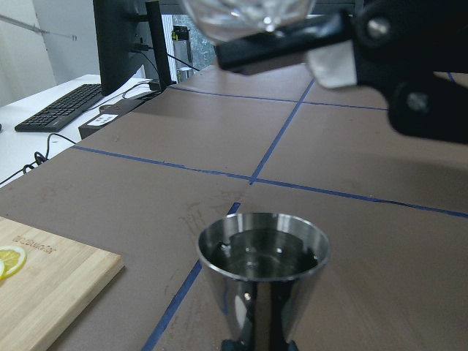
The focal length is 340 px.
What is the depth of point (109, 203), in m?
0.529
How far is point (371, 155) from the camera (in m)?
0.635
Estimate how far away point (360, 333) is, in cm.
33.0
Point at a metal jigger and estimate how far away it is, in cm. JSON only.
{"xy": [264, 259], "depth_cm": 13.6}
